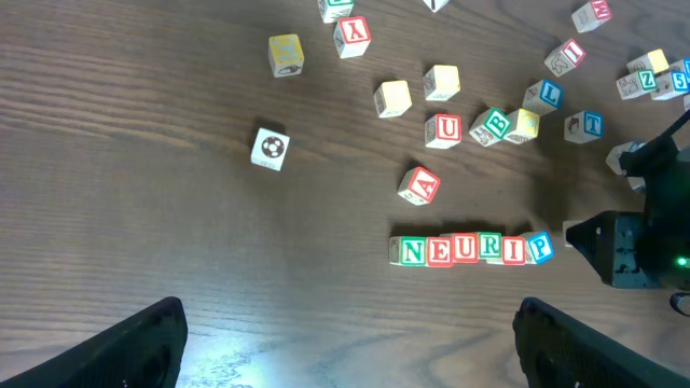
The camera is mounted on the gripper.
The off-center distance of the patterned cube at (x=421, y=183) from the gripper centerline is 3.0 in to the right.
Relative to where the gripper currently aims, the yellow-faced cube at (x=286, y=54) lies 2.5 in to the left and 1.7 in up.
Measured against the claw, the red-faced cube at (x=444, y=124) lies right.
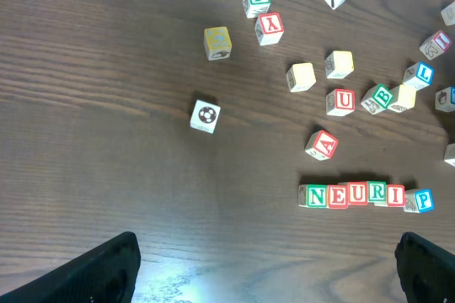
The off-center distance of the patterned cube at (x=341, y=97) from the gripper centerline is 4.2 in to the right.
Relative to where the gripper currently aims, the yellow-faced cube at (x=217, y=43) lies 2.5 in to the left and 1.7 in up.
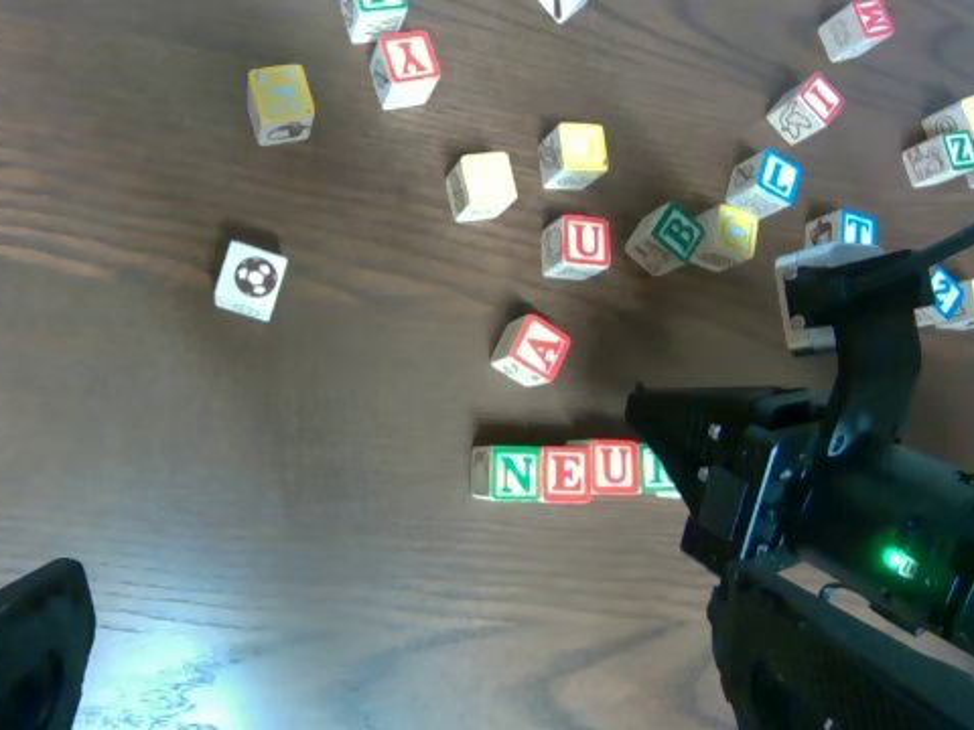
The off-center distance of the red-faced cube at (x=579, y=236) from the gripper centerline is 4.2 in to the right.
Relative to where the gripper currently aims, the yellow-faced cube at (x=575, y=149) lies 4.2 in to the right and 0.6 in up.
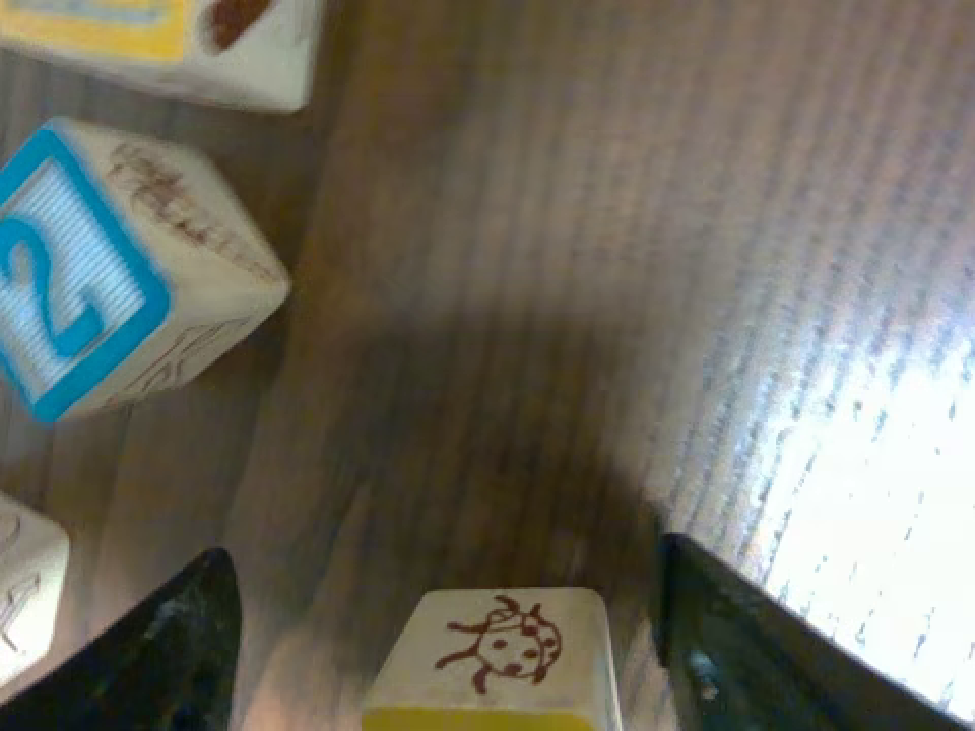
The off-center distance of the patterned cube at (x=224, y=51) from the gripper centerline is 1.1 in to the left.
